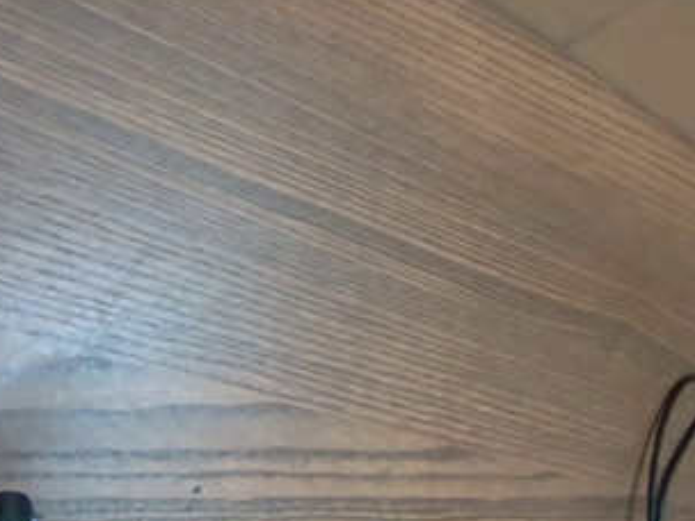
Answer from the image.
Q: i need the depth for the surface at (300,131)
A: roughly 14.2in
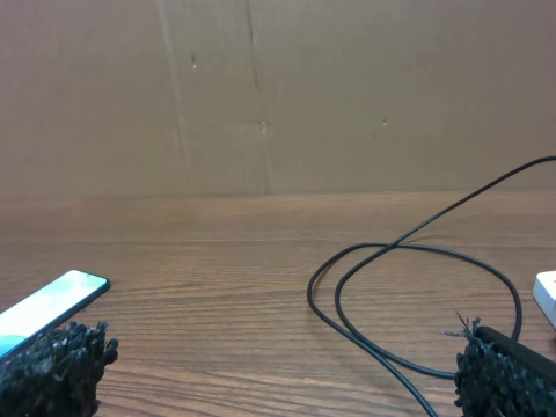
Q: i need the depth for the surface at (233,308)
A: roughly 15.2in
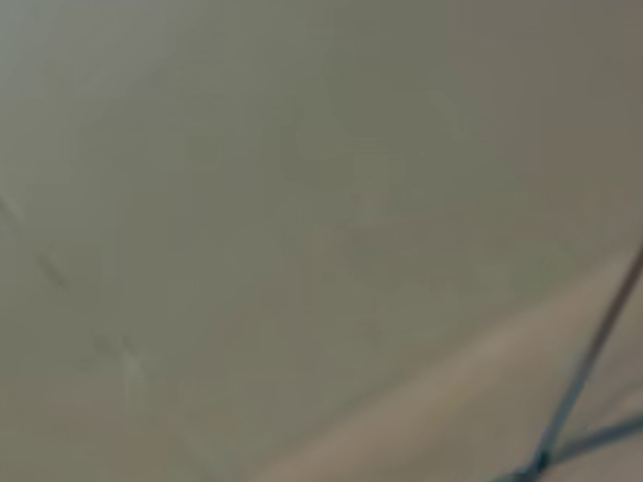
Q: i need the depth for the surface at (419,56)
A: roughly 23.3in
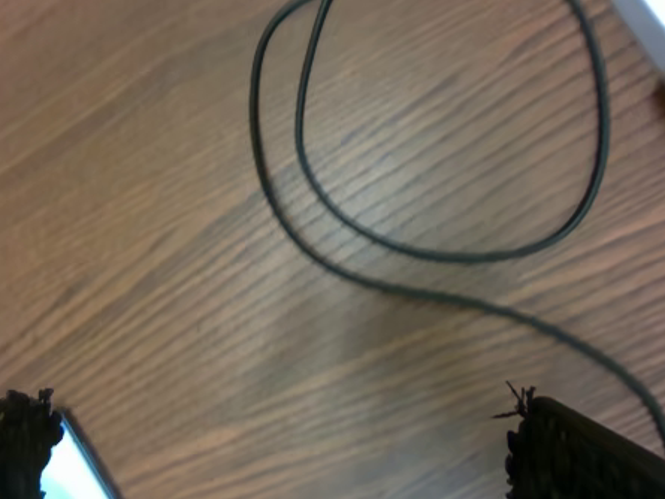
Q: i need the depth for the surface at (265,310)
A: roughly 11.4in
